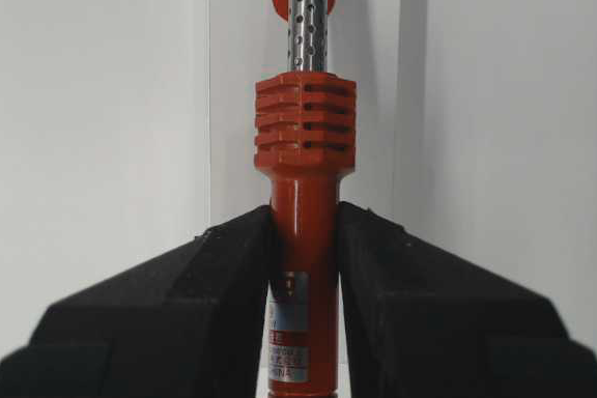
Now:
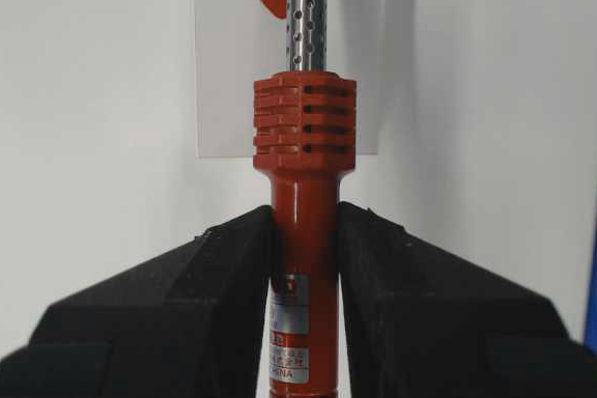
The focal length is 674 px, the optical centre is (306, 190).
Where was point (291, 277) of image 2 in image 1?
moved
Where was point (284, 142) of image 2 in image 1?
moved
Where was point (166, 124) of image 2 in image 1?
hidden
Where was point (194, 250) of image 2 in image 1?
on the gripper
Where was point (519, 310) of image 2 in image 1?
on the gripper
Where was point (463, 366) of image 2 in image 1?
on the gripper
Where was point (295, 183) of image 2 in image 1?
moved
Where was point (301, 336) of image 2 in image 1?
moved
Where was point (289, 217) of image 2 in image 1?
moved
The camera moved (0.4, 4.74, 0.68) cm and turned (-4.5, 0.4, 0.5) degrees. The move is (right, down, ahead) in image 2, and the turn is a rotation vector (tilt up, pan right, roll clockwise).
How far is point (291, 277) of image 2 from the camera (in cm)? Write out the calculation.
In image 1: it moved, so can't triangulate
Depth by eye ≈ 15.3 cm
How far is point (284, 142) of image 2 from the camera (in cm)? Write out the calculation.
In image 1: it moved, so can't triangulate
Depth by eye ≈ 15.1 cm
